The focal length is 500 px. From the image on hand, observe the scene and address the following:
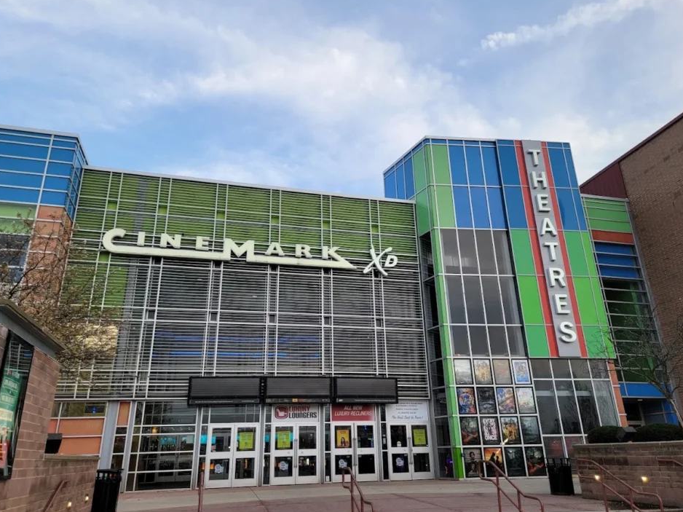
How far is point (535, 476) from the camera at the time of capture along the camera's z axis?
68.3ft

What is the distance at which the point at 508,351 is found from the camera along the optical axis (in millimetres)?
23154

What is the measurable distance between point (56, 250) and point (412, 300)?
50.1 feet

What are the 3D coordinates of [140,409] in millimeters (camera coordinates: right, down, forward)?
(-7905, 6040, 19763)

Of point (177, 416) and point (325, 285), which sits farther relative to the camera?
point (325, 285)

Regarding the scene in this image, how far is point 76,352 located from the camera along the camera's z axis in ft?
51.6

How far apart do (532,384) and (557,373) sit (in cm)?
143

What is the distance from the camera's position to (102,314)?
656 inches

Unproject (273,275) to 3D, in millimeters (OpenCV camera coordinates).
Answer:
(-3125, 909, 23141)

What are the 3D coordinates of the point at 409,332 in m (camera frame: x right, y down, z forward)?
(3.25, 3.64, 23.76)

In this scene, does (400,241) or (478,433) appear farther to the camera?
(400,241)

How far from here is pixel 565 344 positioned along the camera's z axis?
923 inches

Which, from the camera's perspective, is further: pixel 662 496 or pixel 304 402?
pixel 304 402

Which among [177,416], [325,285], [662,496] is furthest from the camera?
[325,285]

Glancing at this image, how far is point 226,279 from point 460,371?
11260 millimetres

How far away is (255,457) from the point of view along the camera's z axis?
20.1 metres

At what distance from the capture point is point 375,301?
942 inches

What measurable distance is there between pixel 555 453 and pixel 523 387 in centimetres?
299

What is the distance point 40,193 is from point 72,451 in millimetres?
10429

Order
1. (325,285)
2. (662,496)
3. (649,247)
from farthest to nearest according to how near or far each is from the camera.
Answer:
(649,247) > (325,285) > (662,496)

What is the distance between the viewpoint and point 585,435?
2170 cm

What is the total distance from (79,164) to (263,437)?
1454 cm

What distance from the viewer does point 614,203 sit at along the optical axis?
29617 mm
